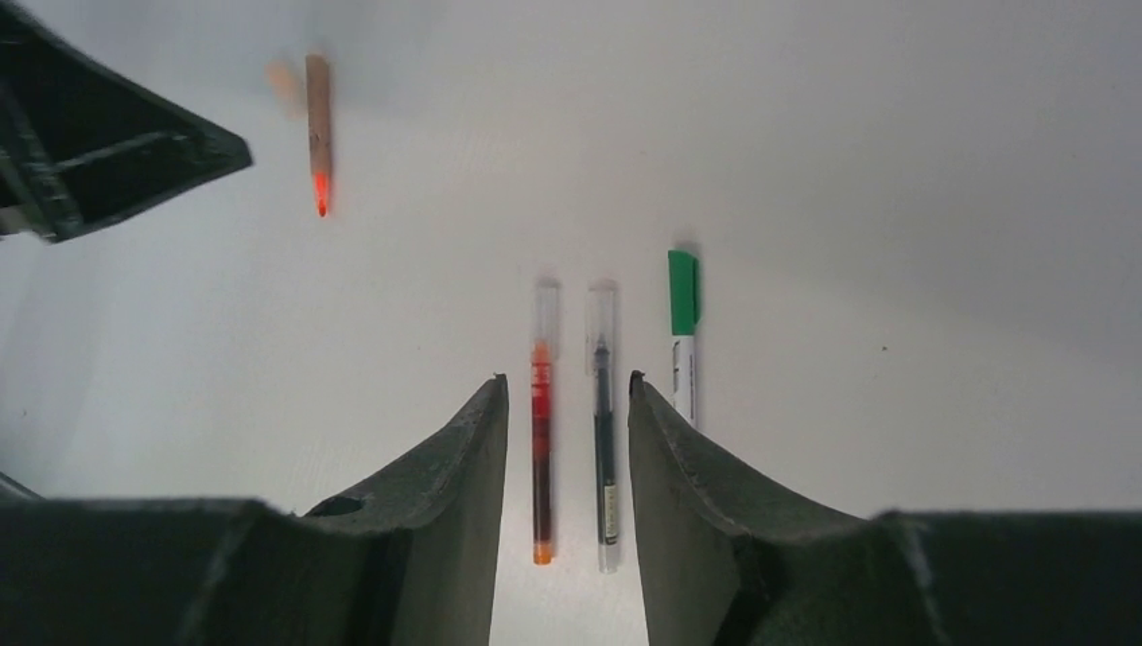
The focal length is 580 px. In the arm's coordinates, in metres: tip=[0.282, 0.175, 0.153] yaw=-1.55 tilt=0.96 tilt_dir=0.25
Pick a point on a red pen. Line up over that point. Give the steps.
Red pen: at (544, 335)
Going straight down, the gripper lands at: (665, 366)
Error right in the image ≈ -0.064 m
Error up in the image ≈ 0.016 m
Image right, in the arm's axes = (cos(yaw), sin(yaw)) = (cos(-1.55), sin(-1.55)) = (0.021, -1.000)
Image up, in the arm's axes = (-sin(yaw), cos(yaw)) = (1.000, 0.021)
Move = error right × image right + error up × image up = -0.064 × (0.021, -1.000) + 0.016 × (1.000, 0.021) = (0.015, 0.064) m
New position = tip + move = (0.282, 0.175) + (0.015, 0.064) = (0.297, 0.239) m
Distance to move = √(0.015² + 0.064²) = 0.066 m
Lined up before moving (within 0.02 m)? 0.066 ≥ 0.02, so no
